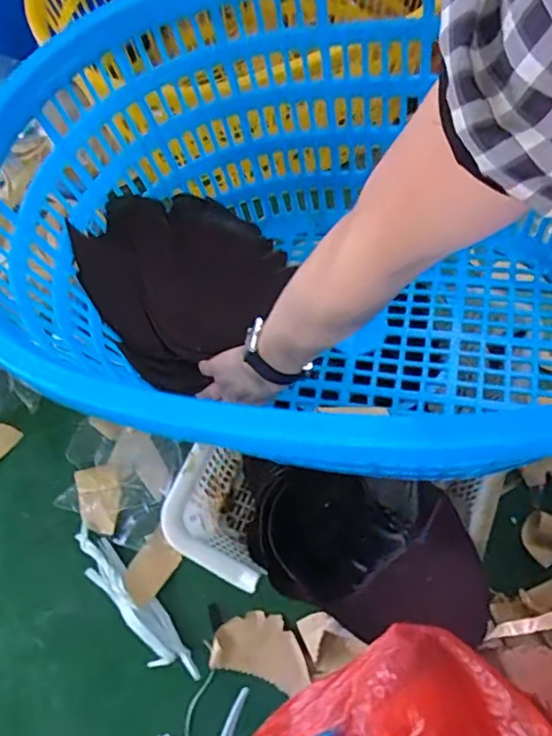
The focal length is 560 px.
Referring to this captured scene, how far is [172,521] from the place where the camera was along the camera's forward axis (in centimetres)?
62.4

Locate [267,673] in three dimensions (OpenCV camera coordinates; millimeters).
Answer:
(-10, 367, 667)

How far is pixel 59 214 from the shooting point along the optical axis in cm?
57.5

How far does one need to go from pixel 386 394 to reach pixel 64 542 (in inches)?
18.97

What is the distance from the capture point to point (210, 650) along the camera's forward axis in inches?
26.67

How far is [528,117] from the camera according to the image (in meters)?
0.209

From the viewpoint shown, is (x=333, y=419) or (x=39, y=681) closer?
(x=333, y=419)

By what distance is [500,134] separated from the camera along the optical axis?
20.9 cm

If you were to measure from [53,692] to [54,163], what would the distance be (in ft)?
1.988

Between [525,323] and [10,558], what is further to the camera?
[10,558]

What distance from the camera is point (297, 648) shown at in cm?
67.9

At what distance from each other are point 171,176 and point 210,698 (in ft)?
2.059

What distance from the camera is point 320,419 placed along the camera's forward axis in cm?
30.7

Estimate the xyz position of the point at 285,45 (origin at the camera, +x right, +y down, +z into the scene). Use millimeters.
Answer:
(10, -344, 593)

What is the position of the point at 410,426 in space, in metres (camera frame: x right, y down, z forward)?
(0.072, 0.031, 0.295)

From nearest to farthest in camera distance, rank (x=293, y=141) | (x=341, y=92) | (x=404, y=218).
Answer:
(x=404, y=218)
(x=341, y=92)
(x=293, y=141)

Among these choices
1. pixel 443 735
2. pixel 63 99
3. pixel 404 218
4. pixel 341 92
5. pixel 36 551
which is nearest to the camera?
pixel 404 218

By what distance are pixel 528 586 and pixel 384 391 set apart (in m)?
0.323

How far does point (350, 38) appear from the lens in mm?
560

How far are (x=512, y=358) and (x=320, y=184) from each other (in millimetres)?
327

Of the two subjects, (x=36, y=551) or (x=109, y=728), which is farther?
(x=36, y=551)

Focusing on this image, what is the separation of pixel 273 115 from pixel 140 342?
31.1 centimetres

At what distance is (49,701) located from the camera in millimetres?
663
